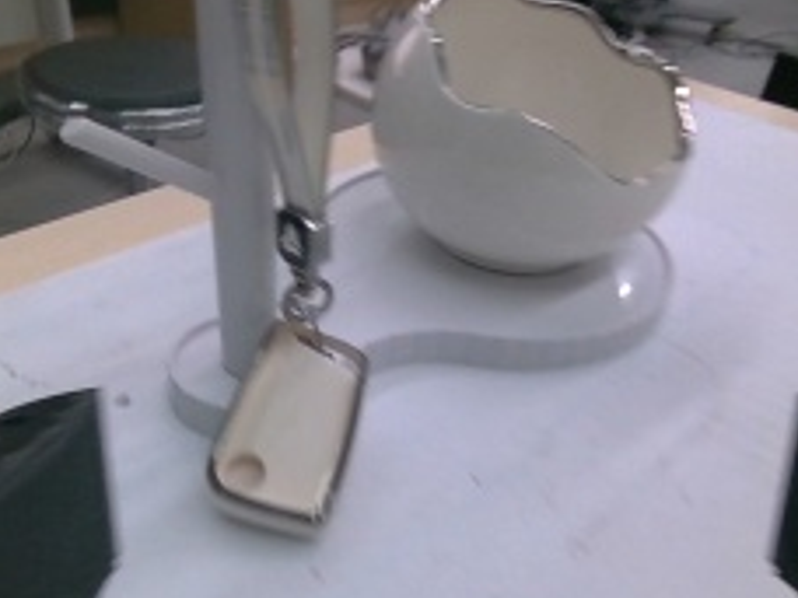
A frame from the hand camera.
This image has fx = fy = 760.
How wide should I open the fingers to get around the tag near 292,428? 3.9 centimeters
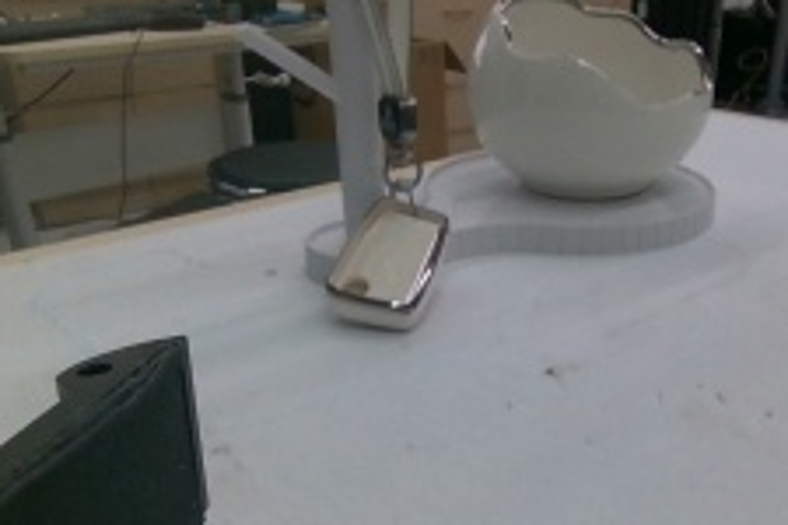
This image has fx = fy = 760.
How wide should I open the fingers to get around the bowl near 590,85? 12.4 centimeters
